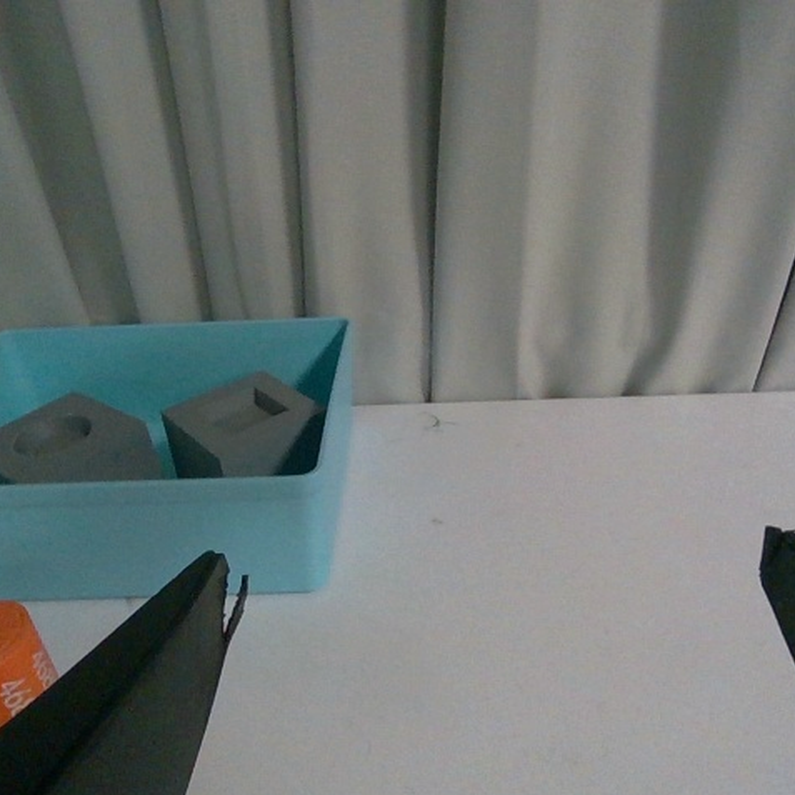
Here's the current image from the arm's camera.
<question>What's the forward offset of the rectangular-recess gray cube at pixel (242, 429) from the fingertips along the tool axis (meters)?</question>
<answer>0.327</answer>
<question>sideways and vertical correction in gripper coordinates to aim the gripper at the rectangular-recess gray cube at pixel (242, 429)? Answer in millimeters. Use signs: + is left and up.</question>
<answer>(+133, -181)</answer>
